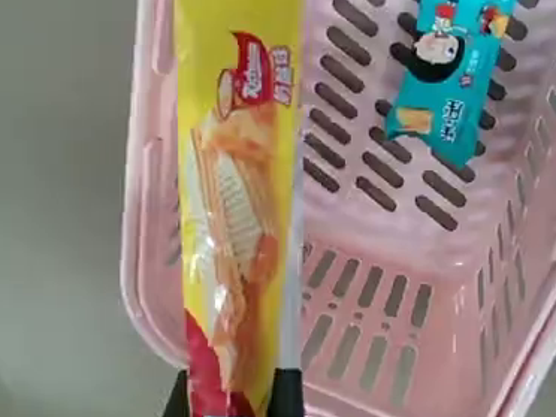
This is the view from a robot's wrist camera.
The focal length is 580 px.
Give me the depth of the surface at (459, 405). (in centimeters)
about 28.2 centimeters

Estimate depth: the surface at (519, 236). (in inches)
about 11.5 inches

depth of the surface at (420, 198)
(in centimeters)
about 38.3 centimeters

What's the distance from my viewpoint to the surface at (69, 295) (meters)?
about 0.542 meters

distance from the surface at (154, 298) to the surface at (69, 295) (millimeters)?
about 274 millimeters

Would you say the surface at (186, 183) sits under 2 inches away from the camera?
no

